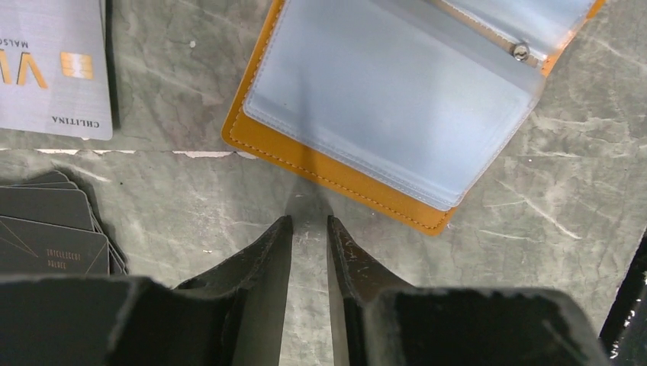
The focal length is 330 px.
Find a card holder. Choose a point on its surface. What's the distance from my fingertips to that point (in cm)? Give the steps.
Where the fingertips would meet: pixel (309, 223), depth ≈ 14.9 cm
Card holder: pixel (288, 91), depth ≈ 12.1 cm
Forward = object depth - fingertip depth = 12.1 - 14.9 = -2.8 cm
Right of the fingertips ≈ -0.6 cm
Down from the fingertips ≈ -5.2 cm
Total distance = sqrt(forward^2 + right^2 + down^2) = sqrt((-2.8)^2 + (-0.6)^2 + (-5.2)^2) = 5.9 cm
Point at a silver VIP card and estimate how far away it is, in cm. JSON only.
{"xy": [55, 95], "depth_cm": 12.5}
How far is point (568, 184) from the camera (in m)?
0.147
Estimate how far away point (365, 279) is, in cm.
7.8
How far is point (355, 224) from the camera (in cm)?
15.3
